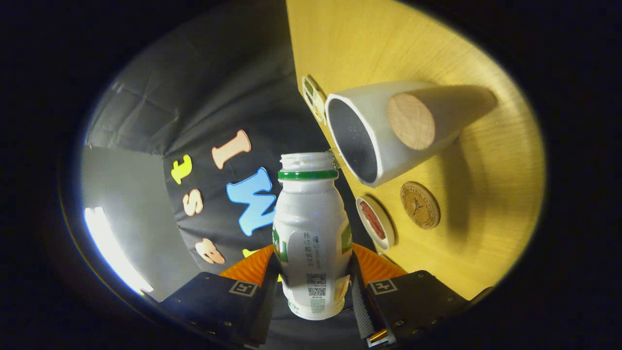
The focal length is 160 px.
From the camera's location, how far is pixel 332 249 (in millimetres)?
89

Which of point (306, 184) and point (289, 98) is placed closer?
point (306, 184)

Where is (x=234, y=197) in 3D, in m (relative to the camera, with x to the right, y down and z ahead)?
(-0.431, 0.101, 0.776)

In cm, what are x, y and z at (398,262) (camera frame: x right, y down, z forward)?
(25.7, 28.7, 38.3)

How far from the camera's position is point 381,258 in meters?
0.098

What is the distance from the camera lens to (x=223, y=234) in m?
0.770

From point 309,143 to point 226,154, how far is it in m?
0.466

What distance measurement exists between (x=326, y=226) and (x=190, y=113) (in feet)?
3.636

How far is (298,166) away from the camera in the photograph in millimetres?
94

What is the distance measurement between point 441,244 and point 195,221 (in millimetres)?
1160

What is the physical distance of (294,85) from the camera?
0.726m

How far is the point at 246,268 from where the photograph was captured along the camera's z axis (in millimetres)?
85

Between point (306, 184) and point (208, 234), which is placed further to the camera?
point (208, 234)

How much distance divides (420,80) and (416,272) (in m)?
0.175

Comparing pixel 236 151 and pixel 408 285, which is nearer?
pixel 408 285

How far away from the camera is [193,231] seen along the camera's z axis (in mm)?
779

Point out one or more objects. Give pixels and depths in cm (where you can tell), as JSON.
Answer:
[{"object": "grey cup", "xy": [384, 131], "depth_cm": 6.9}, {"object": "brown round coaster", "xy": [420, 205], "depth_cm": 20.4}, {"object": "small white dish", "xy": [376, 222]}, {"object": "small white bottle", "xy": [312, 228], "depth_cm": 8.8}, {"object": "wooden table", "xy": [486, 194]}]

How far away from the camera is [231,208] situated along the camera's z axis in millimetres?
774
